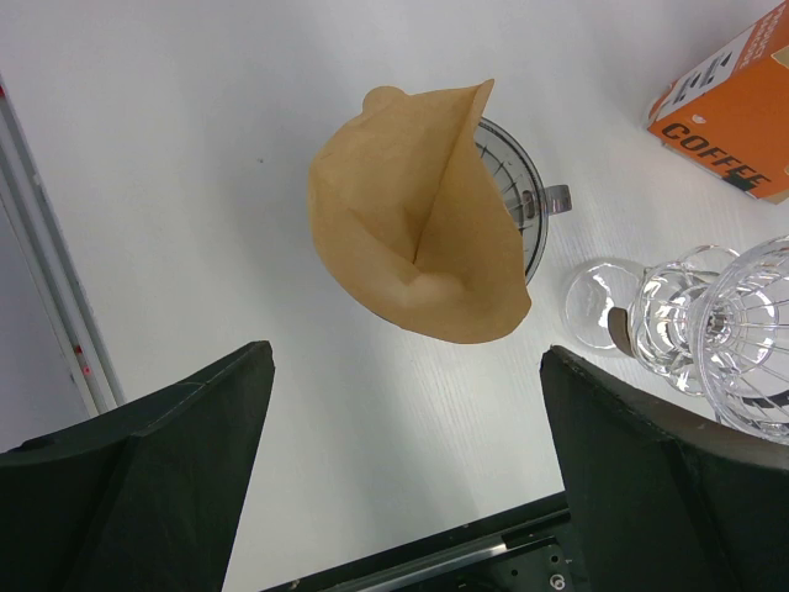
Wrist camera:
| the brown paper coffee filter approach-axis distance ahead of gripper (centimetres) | 12.2 |
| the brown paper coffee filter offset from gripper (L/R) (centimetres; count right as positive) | +0.6 |
